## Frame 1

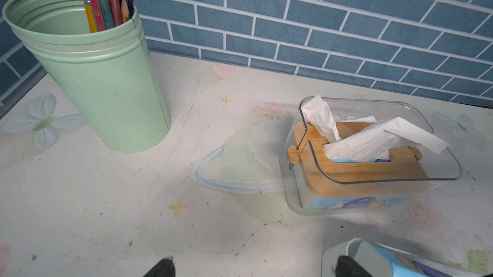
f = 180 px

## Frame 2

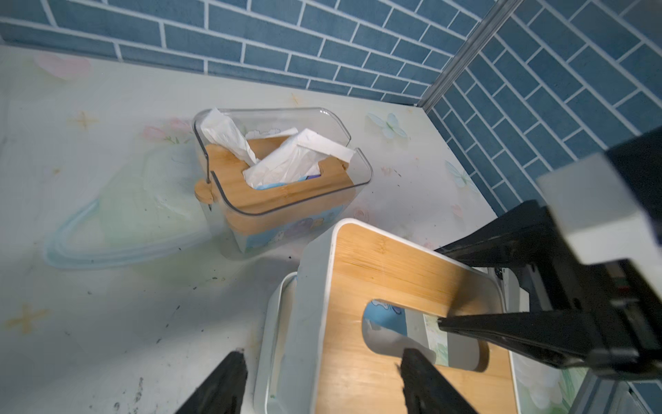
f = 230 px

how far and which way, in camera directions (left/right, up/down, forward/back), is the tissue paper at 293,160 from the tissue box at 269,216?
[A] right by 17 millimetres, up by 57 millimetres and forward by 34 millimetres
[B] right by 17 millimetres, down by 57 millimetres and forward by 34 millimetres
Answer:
A
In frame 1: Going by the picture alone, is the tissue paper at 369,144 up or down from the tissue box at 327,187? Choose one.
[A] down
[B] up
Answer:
B
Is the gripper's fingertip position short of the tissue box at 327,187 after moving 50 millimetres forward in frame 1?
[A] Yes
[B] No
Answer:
A
